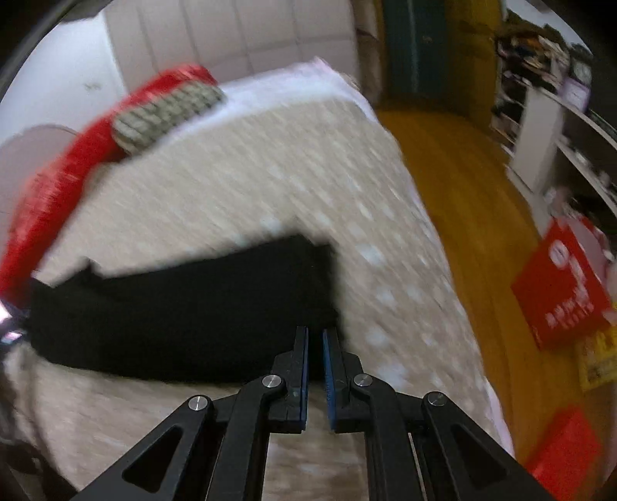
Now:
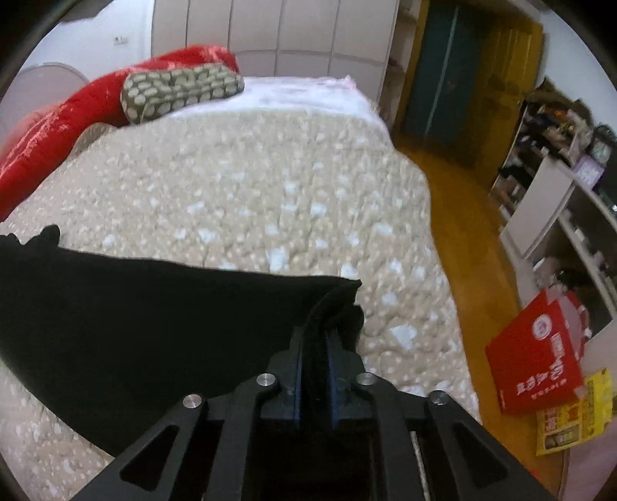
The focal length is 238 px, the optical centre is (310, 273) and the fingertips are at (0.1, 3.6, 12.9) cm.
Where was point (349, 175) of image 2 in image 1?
[328, 155]
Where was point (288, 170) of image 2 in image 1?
[276, 163]
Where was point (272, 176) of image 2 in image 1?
[264, 171]
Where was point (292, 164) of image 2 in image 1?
[278, 156]
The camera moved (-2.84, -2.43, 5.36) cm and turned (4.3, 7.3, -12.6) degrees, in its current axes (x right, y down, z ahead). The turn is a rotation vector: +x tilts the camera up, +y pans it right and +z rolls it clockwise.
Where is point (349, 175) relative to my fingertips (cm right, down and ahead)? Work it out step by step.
Match in image 1: (328, 155)
Lens distortion: small
With the camera's turn undone = (328, 155) rotated by (-4.3, -7.3, 12.6) degrees = (320, 180)
Parallax in x = 320 - 349 = -29 px
Pixels from centre = 320 - 310 = 10 px
Depth = (focal length * move right - pixels from centre * move ahead) / parallax = (238 * (-2.84) - 10 * 5.36) / (-29) = (-675.92 - 53.6) / (-29) = -729.52 / (-29) = 25.2 cm
Right of the camera ≈ 4.5 cm
Down from the camera ≈ -11.1 cm
Offset = (right, down, depth) - fingertips = (4.5, -11.1, 25.2) - (0.1, 3.6, 12.9) = (4.4, -14.7, 12.3) cm
Between the fingers? no
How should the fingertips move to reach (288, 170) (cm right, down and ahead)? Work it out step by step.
Match in image 1: (276, 163)
Lens distortion: small
With the camera's turn undone = (276, 163) rotated by (-4.3, -7.3, 12.6) degrees = (269, 174)
Parallax in x = 269 - 288 = -19 px
Pixels from centre = 269 - 310 = -41 px
Depth = (focal length * move right - pixels from centre * move ahead) / parallax = (238 * (-2.84) - (-41) * 5.36) / (-19) = (-675.92 - (-219.76)) / (-19) = -456.16 / (-19) = 24.0 cm
Right of the camera ≈ -2.4 cm
Down from the camera ≈ -11.1 cm
Offset = (right, down, depth) - fingertips = (-2.4, -11.1, 24.0) - (0.1, 3.6, 12.9) = (-2.5, -14.7, 11.1) cm
Between the fingers? no
